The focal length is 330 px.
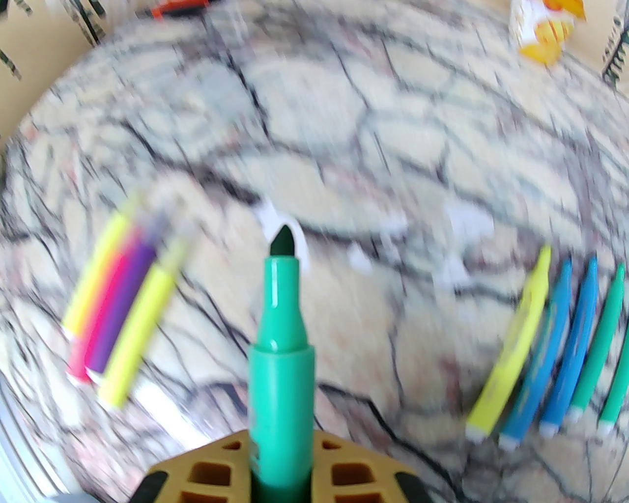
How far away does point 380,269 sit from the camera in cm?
17.8

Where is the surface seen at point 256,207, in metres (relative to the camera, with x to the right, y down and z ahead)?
(-0.017, -0.030, 0.208)

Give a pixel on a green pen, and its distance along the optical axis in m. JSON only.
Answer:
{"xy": [281, 344], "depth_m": 0.059}

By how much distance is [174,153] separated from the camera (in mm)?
242

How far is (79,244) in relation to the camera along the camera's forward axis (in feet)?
0.76

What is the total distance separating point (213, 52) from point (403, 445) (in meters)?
0.37

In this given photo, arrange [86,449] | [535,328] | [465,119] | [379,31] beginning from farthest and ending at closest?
[379,31] > [465,119] > [86,449] > [535,328]

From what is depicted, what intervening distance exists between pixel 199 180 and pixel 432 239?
0.522 ft

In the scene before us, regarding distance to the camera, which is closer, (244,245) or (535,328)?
(535,328)

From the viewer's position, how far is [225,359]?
0.578 ft

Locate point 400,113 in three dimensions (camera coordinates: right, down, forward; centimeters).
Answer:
(8.6, -10.4, 21.5)

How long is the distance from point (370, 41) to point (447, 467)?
34.0 centimetres

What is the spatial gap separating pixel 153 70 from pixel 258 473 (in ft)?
1.24

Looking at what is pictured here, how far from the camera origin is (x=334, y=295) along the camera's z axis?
0.18m

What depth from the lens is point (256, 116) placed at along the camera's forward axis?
0.24 meters

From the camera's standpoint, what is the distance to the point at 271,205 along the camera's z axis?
0.677 feet

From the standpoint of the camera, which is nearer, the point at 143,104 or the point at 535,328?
the point at 535,328

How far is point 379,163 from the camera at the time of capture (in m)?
0.20
